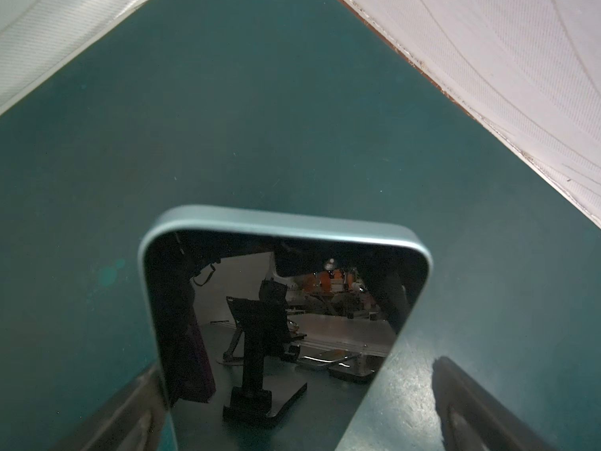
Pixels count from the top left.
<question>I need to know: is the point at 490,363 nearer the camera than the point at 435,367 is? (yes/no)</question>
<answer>No.</answer>
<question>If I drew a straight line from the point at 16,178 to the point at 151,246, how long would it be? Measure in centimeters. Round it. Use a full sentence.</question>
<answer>In the real scene, the point at 16,178 and the point at 151,246 are separated by 23 centimeters, point to point.</answer>
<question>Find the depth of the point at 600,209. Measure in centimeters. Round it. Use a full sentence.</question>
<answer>The point at 600,209 sits 31 centimeters from the camera.</answer>
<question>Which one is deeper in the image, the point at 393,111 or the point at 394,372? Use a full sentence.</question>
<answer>Comparing how far the point at 394,372 and the point at 393,111 are from the camera, the farther is the point at 393,111.</answer>
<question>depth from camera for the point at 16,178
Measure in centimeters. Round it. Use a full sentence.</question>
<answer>The depth of the point at 16,178 is 20 centimeters.</answer>
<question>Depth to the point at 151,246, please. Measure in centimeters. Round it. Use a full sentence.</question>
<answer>Seen from the camera, the point at 151,246 lies at a depth of 6 centimeters.</answer>
